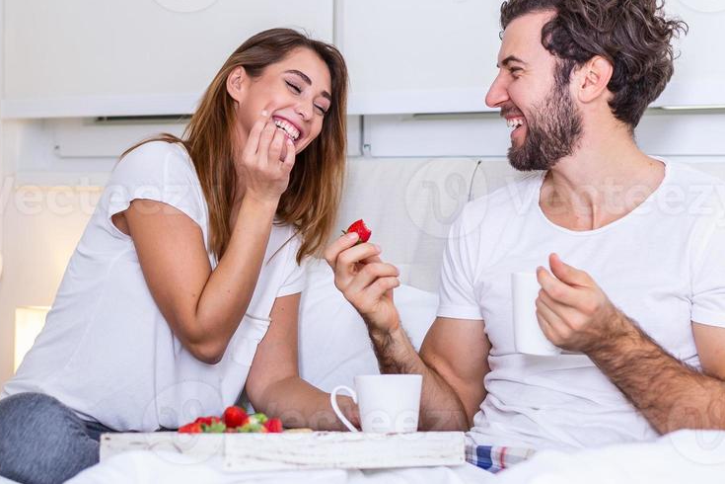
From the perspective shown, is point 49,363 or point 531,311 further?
point 49,363

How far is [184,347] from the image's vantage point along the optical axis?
2159mm

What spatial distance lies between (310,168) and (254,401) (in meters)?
0.45

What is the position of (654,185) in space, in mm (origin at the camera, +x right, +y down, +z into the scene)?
(465, -91, 2058)

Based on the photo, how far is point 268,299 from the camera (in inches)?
89.1

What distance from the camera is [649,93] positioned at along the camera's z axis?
2143 millimetres

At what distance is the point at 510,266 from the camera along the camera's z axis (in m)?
2.10

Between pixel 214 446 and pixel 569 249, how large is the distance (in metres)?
0.73

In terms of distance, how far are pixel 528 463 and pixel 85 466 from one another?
84 cm

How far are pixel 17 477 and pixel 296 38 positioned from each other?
3.07 feet

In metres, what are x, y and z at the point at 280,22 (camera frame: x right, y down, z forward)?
(-0.18, -0.47, 2.70)

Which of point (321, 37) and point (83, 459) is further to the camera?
point (321, 37)

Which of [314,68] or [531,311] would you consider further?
[314,68]

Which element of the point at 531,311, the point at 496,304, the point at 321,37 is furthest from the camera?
the point at 321,37

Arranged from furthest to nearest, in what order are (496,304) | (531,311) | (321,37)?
(321,37)
(496,304)
(531,311)

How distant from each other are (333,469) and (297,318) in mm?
749

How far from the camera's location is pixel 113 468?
1323 millimetres

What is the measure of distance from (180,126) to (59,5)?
438 mm

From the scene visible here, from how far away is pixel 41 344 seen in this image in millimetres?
2160

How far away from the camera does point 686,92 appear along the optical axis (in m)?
2.28

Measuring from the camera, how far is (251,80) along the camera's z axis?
7.49 feet

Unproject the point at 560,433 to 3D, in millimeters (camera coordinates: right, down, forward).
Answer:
(300, 291, 1950)

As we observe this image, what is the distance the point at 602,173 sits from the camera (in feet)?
6.86
